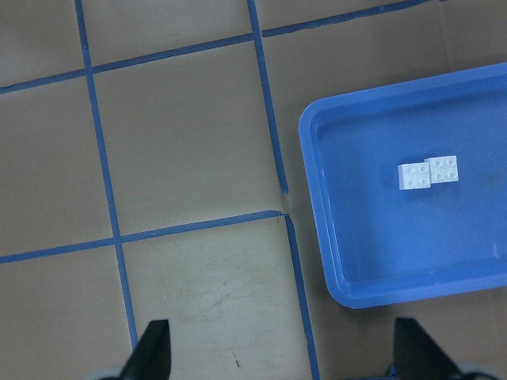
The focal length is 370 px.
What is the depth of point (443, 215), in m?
0.479
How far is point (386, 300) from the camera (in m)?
0.455
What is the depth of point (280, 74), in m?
0.495
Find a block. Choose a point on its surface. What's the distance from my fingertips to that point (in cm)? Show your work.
Where the fingertips would meet: pixel (283, 322), depth: about 16.0 cm
Block: pixel (413, 174), depth: about 46.1 cm
Forward = object depth - fingertip depth = 46.1 - 16.0 = 30.1 cm
Right of the fingertips: about 18.5 cm
Down from the fingertips: about -7.7 cm
Total distance = sqrt(forward^2 + right^2 + down^2) = sqrt(30.1^2 + 18.5^2 + (-7.7)^2) = 36.2 cm
